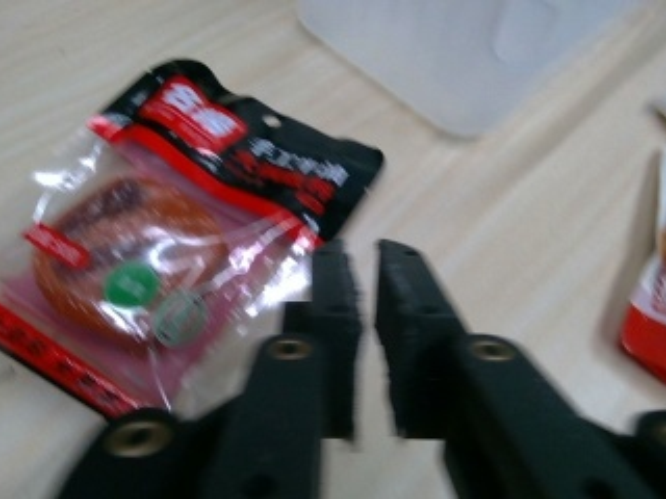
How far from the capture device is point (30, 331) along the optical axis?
0.466 feet

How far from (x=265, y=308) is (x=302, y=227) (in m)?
0.036

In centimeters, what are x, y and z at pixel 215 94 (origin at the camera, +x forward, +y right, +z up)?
(20.1, -5.3, 7.0)

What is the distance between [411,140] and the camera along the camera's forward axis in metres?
0.221

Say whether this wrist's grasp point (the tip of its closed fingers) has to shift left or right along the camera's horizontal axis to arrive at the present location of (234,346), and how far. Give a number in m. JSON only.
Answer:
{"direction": "left", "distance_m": 0.043}

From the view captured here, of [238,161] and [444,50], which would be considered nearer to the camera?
[238,161]

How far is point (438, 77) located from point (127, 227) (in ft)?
0.571

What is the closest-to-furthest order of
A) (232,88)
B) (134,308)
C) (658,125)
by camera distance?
(134,308) < (232,88) < (658,125)

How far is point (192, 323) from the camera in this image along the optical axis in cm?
15.7

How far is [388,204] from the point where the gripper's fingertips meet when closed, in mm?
93

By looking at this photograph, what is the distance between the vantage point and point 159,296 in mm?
156

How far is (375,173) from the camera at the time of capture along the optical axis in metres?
0.200

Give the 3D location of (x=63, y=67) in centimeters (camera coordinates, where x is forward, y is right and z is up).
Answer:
(21.9, -13.3, 9.0)

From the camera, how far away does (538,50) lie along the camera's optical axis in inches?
10.39

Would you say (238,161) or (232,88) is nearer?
(238,161)

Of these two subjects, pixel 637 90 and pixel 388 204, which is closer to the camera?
pixel 388 204

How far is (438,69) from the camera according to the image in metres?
0.245

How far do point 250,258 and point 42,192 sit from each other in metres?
0.095

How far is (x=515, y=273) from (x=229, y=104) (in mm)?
143

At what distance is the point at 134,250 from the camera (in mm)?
161

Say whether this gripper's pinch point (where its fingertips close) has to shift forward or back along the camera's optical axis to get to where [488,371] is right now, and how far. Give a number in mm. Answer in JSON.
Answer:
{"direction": "back", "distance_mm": 48}

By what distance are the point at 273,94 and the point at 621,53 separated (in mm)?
213

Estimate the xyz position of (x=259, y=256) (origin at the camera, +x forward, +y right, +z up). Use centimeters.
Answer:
(17.3, -2.8, -0.3)

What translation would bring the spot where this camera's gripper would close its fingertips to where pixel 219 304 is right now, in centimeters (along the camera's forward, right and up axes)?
(4.9, -4.8, -1.2)

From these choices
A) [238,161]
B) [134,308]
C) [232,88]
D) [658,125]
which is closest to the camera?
[134,308]

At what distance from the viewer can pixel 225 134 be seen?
0.620 feet

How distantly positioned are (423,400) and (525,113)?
20.7cm
